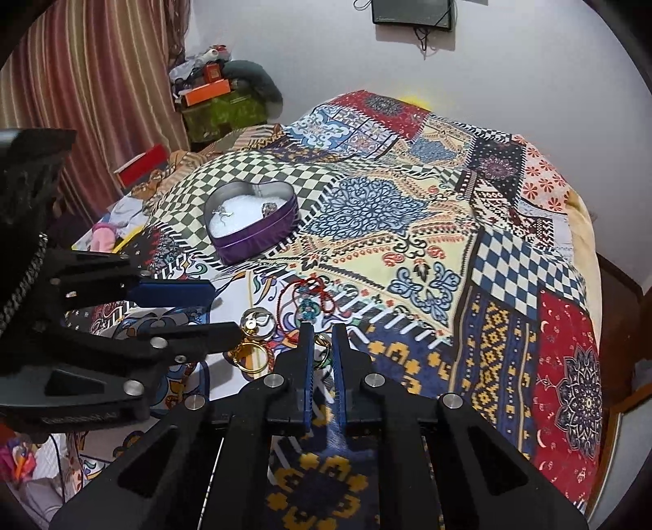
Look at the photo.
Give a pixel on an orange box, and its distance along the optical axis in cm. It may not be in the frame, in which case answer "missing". (x=205, y=89), 110.1 centimeters
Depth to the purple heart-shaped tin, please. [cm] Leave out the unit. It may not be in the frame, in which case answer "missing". 23.5
